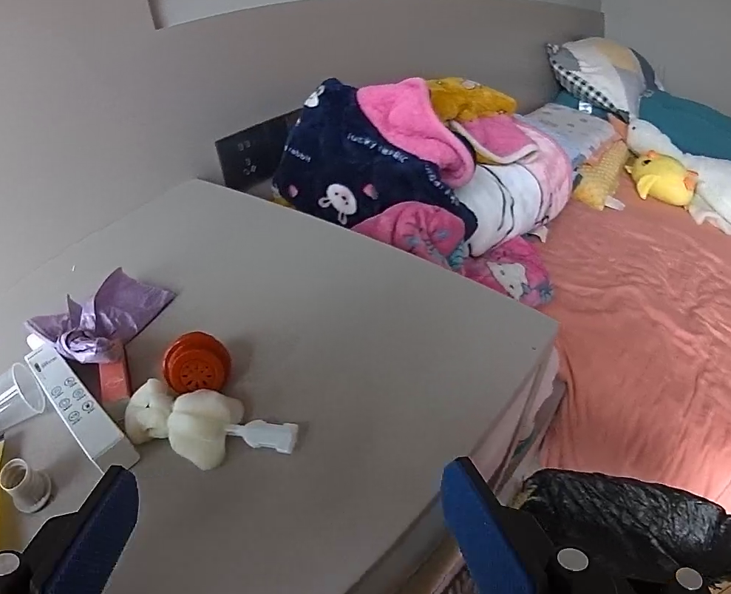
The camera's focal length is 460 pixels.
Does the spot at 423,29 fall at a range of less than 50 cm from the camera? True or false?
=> False.
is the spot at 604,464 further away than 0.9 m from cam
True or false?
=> False.
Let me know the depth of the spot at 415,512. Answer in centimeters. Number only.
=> 21.9
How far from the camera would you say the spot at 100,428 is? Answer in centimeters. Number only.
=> 23.0
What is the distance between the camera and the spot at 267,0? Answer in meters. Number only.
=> 0.554
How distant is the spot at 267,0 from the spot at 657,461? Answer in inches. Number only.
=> 35.9
